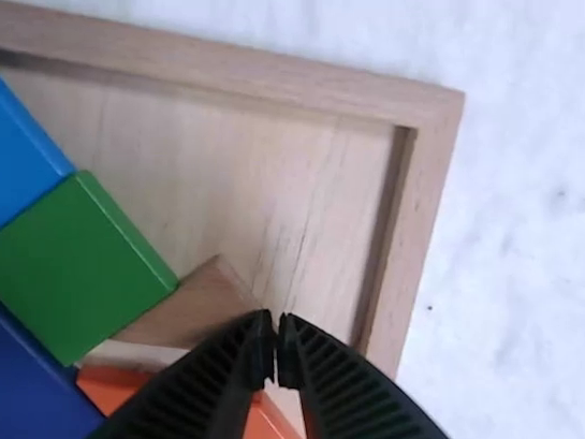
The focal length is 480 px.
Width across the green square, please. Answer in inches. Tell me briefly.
Approximately 1.4 inches.
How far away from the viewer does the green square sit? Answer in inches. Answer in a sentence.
It's 4.4 inches away.
